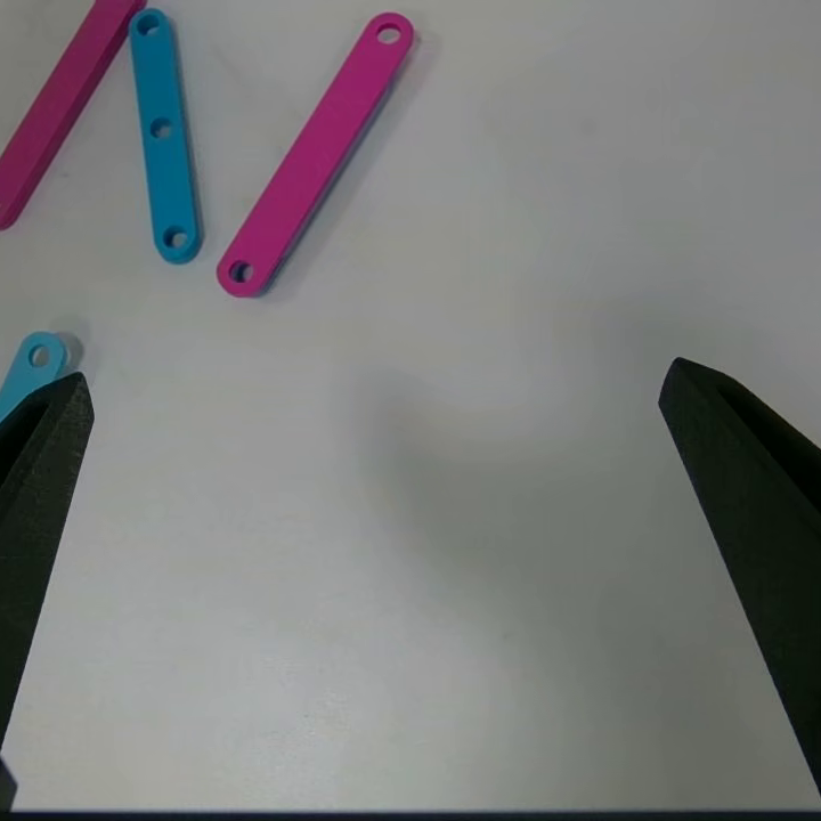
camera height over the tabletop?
26.9 cm
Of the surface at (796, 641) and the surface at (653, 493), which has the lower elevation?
the surface at (653, 493)
